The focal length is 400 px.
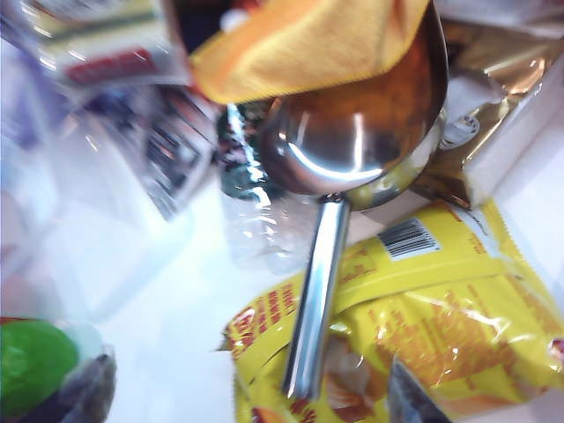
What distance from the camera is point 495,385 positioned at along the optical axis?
19.2cm

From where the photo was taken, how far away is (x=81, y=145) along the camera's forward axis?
0.492 metres

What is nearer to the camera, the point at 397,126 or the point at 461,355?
the point at 461,355

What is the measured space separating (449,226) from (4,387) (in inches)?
13.74

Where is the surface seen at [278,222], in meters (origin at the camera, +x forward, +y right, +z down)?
(0.329, -0.007, 0.010)

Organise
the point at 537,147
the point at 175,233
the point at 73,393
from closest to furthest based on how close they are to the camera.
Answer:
the point at 73,393, the point at 537,147, the point at 175,233

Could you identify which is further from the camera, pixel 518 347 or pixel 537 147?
pixel 537 147

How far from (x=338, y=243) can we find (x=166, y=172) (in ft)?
0.785

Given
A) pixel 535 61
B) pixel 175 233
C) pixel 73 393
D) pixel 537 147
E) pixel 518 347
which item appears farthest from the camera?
pixel 175 233

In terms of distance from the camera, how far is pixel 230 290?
32.7 centimetres

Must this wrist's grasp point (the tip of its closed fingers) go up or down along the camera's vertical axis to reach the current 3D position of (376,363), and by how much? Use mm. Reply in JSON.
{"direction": "down", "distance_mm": 40}

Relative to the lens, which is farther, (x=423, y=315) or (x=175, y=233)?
(x=175, y=233)

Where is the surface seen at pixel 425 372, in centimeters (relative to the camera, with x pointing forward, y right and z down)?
(19.8, 6.8, 8.0)

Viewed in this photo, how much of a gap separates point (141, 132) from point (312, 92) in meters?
0.218

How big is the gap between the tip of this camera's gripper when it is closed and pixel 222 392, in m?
0.230

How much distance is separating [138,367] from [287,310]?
184 mm

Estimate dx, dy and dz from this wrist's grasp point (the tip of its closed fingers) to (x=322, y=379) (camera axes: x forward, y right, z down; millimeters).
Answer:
(95, 25, 43)

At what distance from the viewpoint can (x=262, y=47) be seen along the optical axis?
25.1 cm

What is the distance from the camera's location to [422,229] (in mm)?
242

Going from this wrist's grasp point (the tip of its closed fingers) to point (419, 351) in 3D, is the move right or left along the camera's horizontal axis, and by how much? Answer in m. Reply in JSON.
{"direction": "right", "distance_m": 0.074}

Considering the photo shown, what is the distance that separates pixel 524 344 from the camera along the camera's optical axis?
183 millimetres

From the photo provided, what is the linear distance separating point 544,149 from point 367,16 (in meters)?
0.143

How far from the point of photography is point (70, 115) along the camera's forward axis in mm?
518

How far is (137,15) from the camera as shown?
332mm

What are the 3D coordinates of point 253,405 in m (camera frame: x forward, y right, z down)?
(0.213, -0.018, 0.103)

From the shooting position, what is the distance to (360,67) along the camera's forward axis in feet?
0.799

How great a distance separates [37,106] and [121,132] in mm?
148
